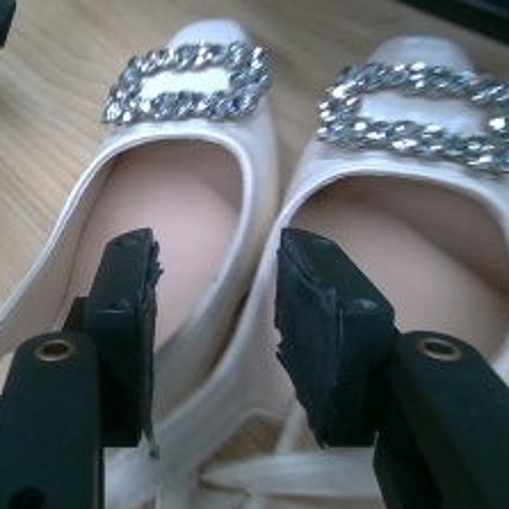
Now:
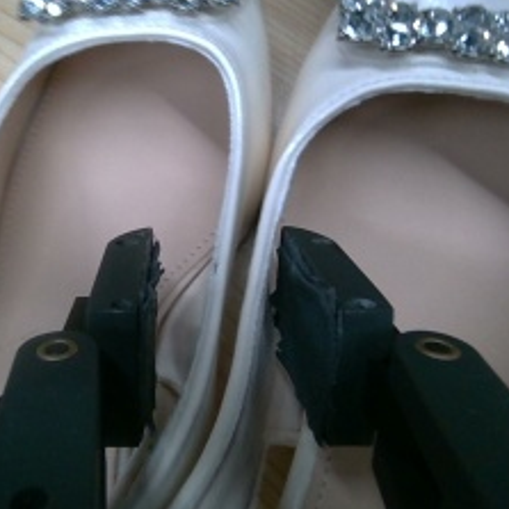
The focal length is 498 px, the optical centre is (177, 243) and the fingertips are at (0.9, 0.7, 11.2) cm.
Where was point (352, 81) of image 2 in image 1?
[328, 166]
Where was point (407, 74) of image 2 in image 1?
[364, 163]
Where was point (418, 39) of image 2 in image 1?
[369, 141]
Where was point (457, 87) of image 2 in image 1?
[397, 172]
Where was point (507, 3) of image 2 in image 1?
[435, 118]
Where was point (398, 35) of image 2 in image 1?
[355, 138]
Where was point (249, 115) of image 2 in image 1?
[259, 188]
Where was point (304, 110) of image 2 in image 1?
[302, 189]
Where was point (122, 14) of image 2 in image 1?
[173, 121]
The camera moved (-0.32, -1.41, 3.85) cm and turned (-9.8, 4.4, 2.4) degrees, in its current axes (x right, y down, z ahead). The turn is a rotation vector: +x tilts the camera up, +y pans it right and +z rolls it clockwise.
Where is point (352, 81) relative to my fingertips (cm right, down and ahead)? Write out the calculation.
In image 1: (328, 166)
Lens distortion: small
With the camera's turn undone = (328, 166) rotated by (9.8, -4.4, -2.4) degrees = (287, 72)
Shift in x = 287 - 352 = -65 px
Pixels from centre = 287 - 177 = 110 px
Depth = (focal length · move right - pixels from centre · move ahead) / shift = (498 · (-0.32) - 110 · 3.85) / (-65) = (-159.36 - 423.5) / (-65) = -582.86 / (-65) = 9.0 cm
Right of the camera = (x - centre x) · depth / focal length = (352 - 177) · 9.0 / 498 = 3.2 cm
Down from the camera = (y - centre y) · depth / focal length = (81 - 243) · 9.0 / 498 = -2.9 cm
Offset = (right, down, depth) - fingertips = (3.2, -2.9, 9.0) - (0.9, 0.7, 11.2) = (2.3, -3.6, -2.2) cm
Would the fingertips close on that exact spot? no
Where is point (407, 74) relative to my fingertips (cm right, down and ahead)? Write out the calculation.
In image 1: (364, 163)
Lens distortion: small
With the camera's turn undone = (364, 163) rotated by (9.8, -4.4, -2.4) degrees = (323, 68)
Shift in x = 323 - 407 = -84 px
Pixels from centre = 323 - 177 = 146 px
Depth = (focal length · move right - pixels from centre · move ahead) / shift = (498 · (-0.32) - 146 · 3.85) / (-84) = (-159.36 - 562.1) / (-84) = -721.46 / (-84) = 8.6 cm
Right of the camera = (x - centre x) · depth / focal length = (407 - 177) · 8.6 / 498 = 4.0 cm
Down from the camera = (y - centre y) · depth / focal length = (74 - 243) · 8.6 / 498 = -2.9 cm
Offset = (right, down, depth) - fingertips = (4.0, -2.9, 8.6) - (0.9, 0.7, 11.2) = (3.1, -3.6, -2.6) cm
Would the fingertips close on that exact spot? no
